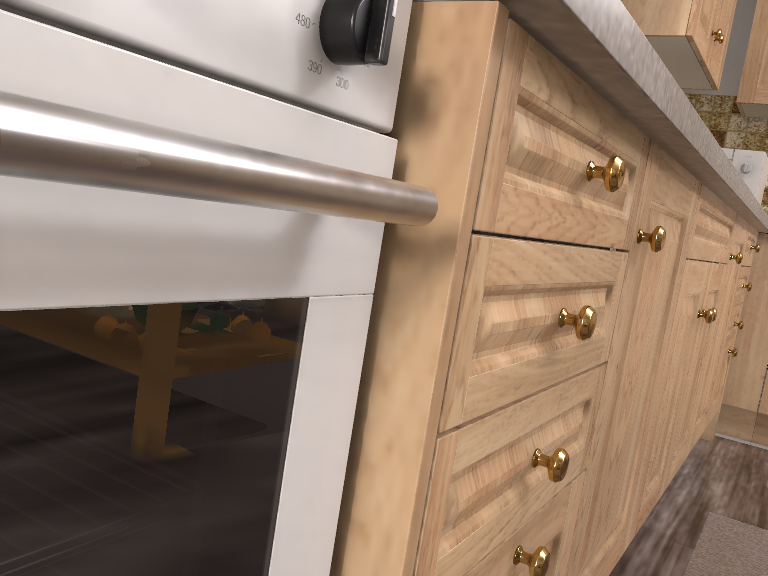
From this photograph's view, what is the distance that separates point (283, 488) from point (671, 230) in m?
0.937

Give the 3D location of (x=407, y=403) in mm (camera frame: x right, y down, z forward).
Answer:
(16, 78, 487)

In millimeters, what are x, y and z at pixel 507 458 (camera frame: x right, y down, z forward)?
(114, 157, 660)

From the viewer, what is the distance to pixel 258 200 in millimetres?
268

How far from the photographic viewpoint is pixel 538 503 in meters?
0.765

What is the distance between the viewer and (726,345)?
2.574m

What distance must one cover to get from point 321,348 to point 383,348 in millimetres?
79

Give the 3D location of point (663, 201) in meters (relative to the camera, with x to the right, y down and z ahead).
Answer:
(0.403, -0.125, 1.036)

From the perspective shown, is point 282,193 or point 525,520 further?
point 525,520

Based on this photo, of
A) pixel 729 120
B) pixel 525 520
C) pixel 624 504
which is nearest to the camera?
pixel 525 520

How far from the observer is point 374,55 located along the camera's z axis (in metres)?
0.375

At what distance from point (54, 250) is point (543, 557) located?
593mm

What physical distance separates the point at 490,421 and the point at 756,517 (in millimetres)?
1933

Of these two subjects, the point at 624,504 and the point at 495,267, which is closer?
the point at 495,267

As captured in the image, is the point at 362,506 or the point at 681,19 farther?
the point at 681,19

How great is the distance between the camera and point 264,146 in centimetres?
35.0

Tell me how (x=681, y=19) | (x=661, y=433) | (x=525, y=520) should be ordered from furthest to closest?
(x=681, y=19)
(x=661, y=433)
(x=525, y=520)

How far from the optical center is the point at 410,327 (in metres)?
0.485

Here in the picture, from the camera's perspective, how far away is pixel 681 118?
0.820 metres

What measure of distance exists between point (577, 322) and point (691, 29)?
199.2 centimetres

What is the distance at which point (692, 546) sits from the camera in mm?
1841

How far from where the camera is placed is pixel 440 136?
0.472 metres

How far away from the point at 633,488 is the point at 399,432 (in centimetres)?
98.1
